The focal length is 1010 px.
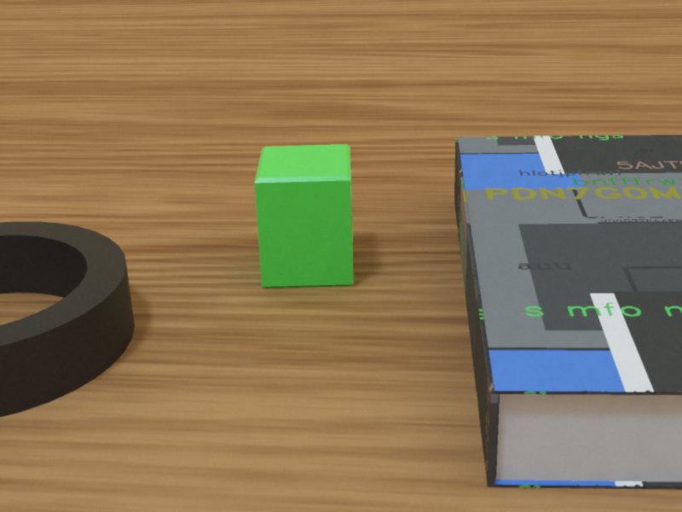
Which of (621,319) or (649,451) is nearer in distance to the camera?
(649,451)

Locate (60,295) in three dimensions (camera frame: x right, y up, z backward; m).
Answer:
(-0.106, -0.015, -0.381)

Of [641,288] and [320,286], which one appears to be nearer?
[641,288]

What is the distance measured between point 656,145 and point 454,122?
15.7 cm

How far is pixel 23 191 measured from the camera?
0.485 metres

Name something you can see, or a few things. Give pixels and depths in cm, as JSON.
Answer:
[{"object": "block", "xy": [304, 216], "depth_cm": 36.9}]

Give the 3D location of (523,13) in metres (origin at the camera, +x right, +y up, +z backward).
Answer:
(0.149, 0.198, -0.826)

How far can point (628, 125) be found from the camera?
0.549m

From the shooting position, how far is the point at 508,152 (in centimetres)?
42.4

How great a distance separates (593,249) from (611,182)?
0.065 metres

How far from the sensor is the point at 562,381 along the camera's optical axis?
260 millimetres

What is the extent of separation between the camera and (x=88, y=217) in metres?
0.453

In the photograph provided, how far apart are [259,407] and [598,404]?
4.09 inches

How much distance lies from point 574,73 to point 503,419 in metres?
0.432

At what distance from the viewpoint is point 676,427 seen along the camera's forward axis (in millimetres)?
261

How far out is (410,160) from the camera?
0.509m

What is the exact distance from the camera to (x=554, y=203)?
37.1 cm
